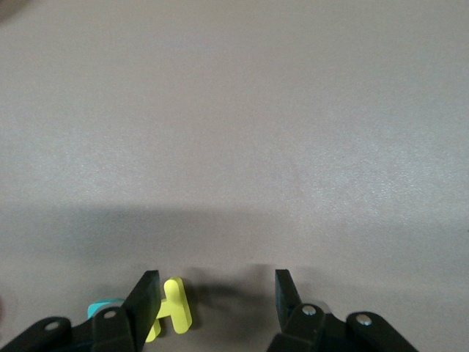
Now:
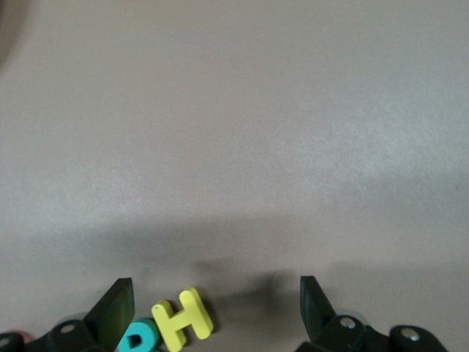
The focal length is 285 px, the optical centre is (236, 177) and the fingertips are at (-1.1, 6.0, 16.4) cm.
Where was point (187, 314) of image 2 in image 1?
[168, 305]
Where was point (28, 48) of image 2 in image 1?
out of view
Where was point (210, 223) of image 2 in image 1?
[211, 214]
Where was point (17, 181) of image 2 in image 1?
[17, 129]
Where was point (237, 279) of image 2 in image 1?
[222, 274]
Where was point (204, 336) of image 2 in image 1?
[181, 331]
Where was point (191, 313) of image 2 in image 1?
[173, 304]
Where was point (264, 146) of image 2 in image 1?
[283, 147]
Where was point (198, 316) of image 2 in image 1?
[179, 308]
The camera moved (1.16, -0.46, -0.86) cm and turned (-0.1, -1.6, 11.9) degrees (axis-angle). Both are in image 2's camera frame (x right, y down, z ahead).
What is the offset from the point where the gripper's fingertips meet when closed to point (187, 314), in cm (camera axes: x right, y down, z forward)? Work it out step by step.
In image 1: (168, 305)
Lens distortion: small
Without the rotation = (168, 305) rotated by (0.1, 1.6, -11.9) degrees = (204, 314)
Parallax in x = 204 - 187 = 17 px
Pixels from centre = 204 - 236 = -32 px
Depth = (focal length * move right - pixels from centre * move ahead) / parallax = (285 * 1.16 - (-32) * (-0.86)) / 17 = (330.6 - 27.52) / 17 = 303.08 / 17 = 17.8 cm
Right of the camera = (x - centre x) * depth / focal length = (187 - 236) * 17.8 / 285 = -3.1 cm
Down from the camera = (y - centre y) * depth / focal length = (314 - 177) * 17.8 / 285 = 8.6 cm
From the fingertips = (right, down, depth) - fingertips = (-3.1, 8.6, 17.8) - (-1.1, 6.0, 16.4) = (-2.0, 2.6, 1.4) cm
Would the fingertips close on that exact spot? no
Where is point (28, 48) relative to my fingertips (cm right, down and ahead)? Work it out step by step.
In image 1: out of view, so can't triangulate
Depth: about 21.2 cm
Right of the camera: about -15.7 cm
Down from the camera: about -9.7 cm
From the fingertips = (right, down, depth) - fingertips = (-15.7, -9.7, 21.2) - (-1.1, 6.0, 16.4) = (-14.6, -15.7, 4.8) cm
Would the fingertips close on that exact spot? no
